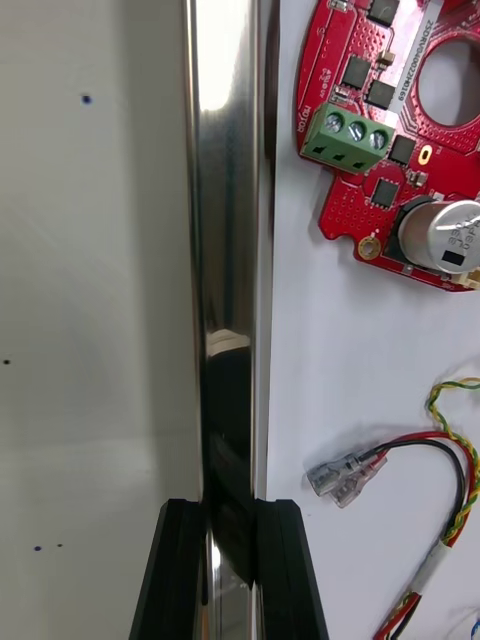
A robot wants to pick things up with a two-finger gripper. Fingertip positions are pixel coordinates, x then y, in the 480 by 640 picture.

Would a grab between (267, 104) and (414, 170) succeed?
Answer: Yes

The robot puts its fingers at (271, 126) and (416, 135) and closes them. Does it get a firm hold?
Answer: Yes

